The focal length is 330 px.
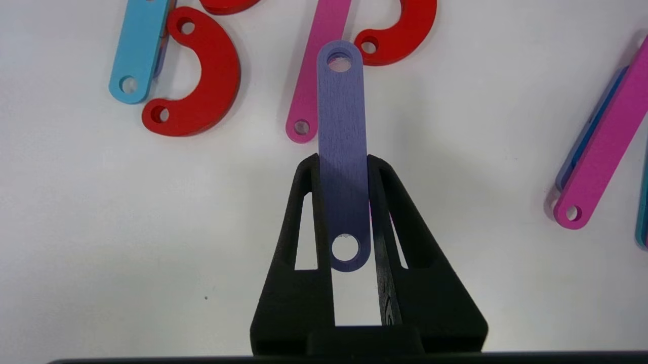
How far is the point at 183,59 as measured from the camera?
0.596ft

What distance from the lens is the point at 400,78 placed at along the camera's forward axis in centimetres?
19.0

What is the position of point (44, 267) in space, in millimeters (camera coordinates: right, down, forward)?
(-151, 48, 177)

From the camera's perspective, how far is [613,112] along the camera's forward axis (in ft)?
0.610

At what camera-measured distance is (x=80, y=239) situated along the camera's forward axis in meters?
0.178

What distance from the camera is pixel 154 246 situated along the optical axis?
180mm

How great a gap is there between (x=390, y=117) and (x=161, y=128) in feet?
0.415

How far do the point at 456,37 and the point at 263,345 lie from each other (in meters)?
0.196

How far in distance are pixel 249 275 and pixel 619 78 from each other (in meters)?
0.247

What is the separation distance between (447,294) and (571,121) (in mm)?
185

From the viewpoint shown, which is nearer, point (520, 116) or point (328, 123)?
point (328, 123)

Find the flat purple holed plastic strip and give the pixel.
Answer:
[341,152]

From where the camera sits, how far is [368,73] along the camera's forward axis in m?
0.189

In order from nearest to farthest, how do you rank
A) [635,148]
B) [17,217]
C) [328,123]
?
[328,123] → [17,217] → [635,148]

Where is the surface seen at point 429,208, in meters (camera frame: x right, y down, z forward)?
(0.063, 0.017, 0.190)

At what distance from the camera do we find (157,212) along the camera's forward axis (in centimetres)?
18.1

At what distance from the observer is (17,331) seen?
176 millimetres

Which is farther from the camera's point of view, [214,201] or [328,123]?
[214,201]
